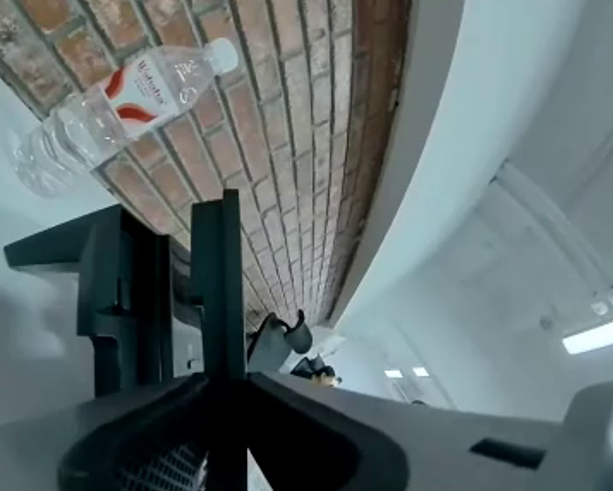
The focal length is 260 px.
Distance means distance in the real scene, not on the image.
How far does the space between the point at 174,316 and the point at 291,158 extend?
0.525 meters

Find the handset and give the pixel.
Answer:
(182, 280)

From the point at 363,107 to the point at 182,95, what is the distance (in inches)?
21.12

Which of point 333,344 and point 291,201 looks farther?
point 333,344

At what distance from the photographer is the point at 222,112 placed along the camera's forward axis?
0.395 m

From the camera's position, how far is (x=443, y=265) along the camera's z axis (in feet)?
11.030

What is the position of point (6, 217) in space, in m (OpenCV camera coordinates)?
(-0.210, -0.023, 0.105)

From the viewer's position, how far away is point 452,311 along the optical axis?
10.319 ft

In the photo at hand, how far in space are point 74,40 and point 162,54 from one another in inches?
6.21

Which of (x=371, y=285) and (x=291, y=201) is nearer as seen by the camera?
(x=291, y=201)

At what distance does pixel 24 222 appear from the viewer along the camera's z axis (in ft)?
0.408

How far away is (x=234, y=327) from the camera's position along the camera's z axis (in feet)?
0.315

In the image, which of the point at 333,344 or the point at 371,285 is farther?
the point at 333,344

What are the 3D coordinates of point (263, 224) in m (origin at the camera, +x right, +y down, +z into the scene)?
(-0.119, -0.062, 0.733)

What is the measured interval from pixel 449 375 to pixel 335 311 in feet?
5.688

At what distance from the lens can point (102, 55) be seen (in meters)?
0.210

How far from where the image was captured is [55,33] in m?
0.152

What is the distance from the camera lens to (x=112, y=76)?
0.149 meters
